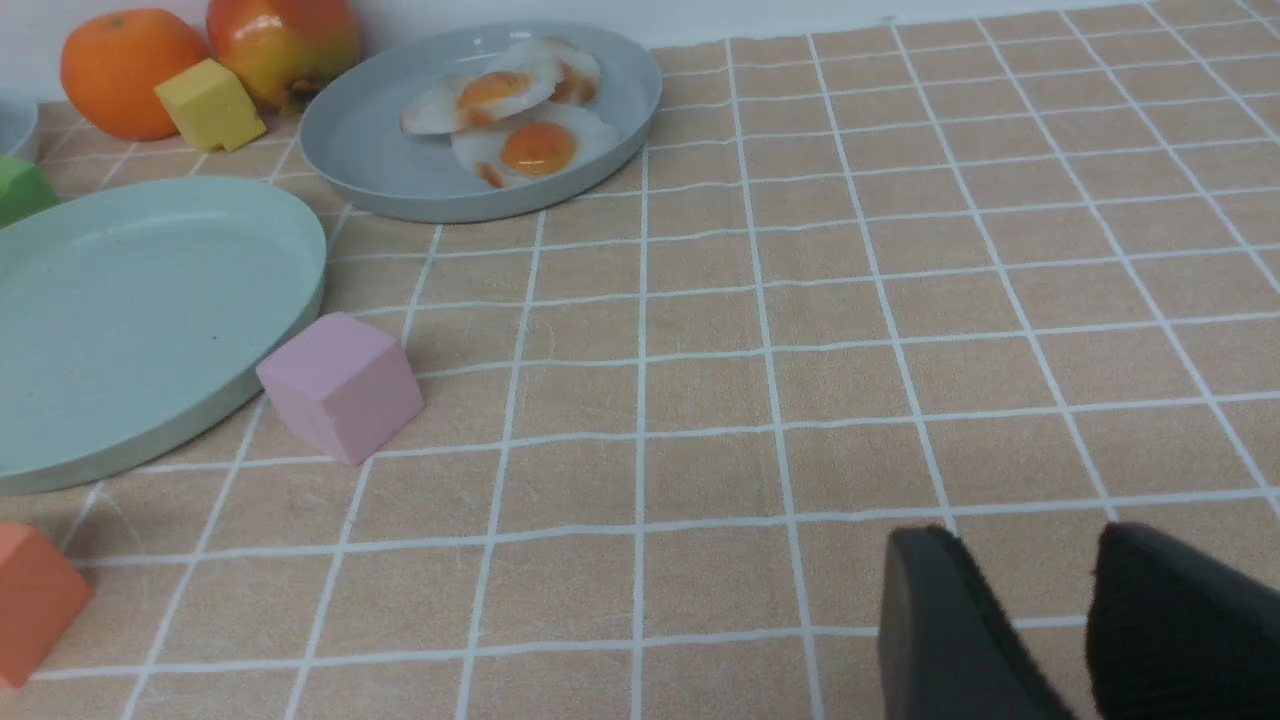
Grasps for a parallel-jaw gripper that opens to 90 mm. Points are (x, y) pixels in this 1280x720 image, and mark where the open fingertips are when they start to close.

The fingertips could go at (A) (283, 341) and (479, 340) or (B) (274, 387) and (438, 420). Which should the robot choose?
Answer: B

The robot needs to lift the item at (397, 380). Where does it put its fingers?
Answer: [[289, 477], [424, 349]]

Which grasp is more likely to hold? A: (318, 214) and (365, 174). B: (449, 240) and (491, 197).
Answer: B

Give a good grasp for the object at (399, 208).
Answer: [[432, 189], [436, 253]]

